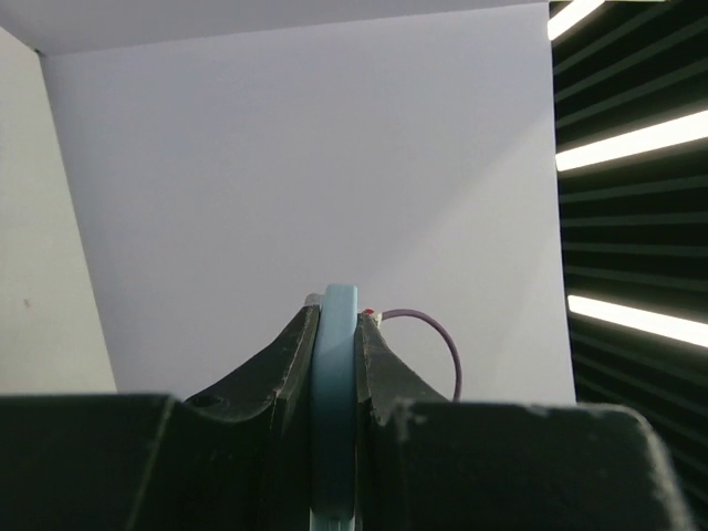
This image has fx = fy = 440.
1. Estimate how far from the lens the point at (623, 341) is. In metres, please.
The camera is 2.522 metres from the point at (623, 341).
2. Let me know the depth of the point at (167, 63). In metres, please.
0.754 metres.
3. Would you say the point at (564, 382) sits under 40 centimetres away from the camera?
no
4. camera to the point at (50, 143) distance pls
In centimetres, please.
It's about 66.5 centimetres away.
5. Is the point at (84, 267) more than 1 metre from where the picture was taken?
no
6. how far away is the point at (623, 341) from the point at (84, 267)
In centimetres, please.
275.6 centimetres or so.
